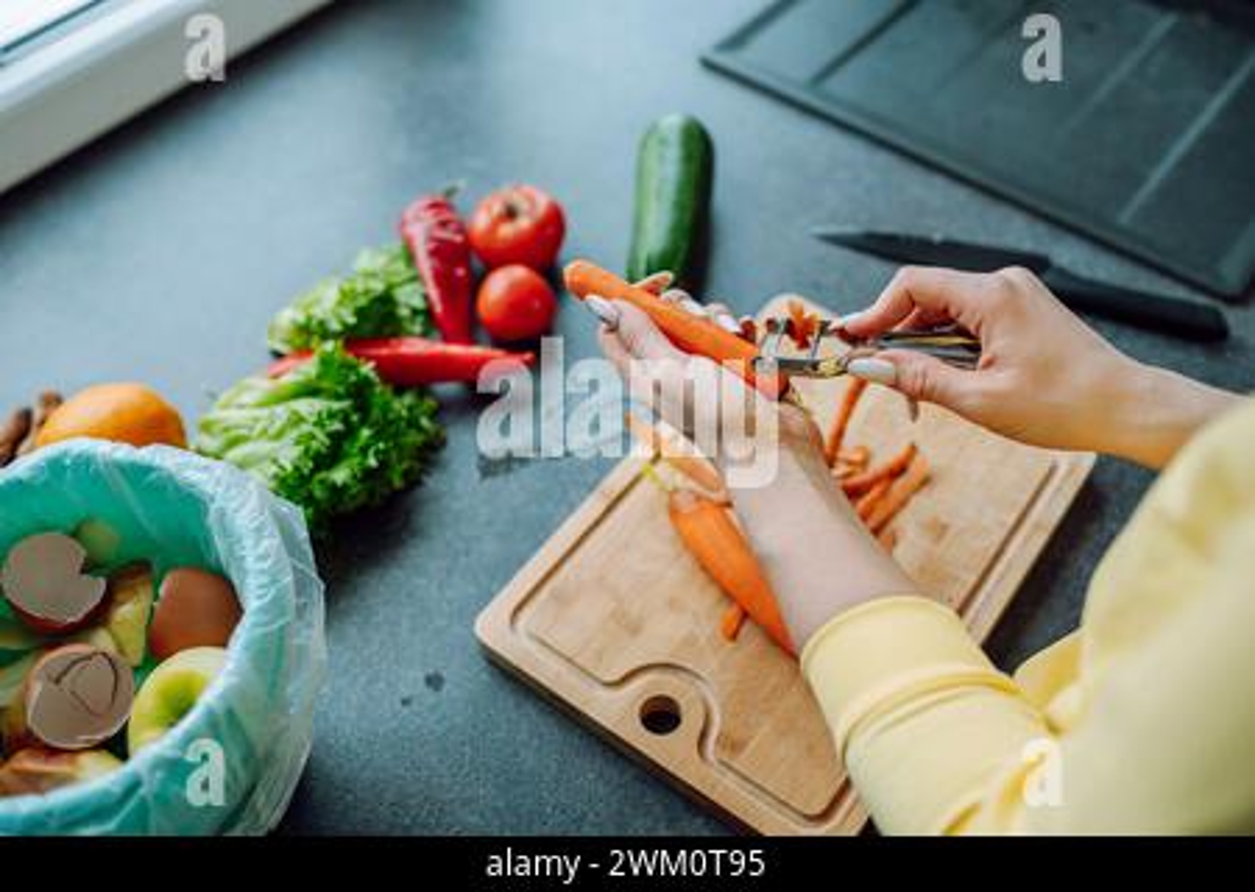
- longest side of the kitchen knife: 297 millimetres.
- sensor-to-vegetable peeler distance: 934 millimetres.
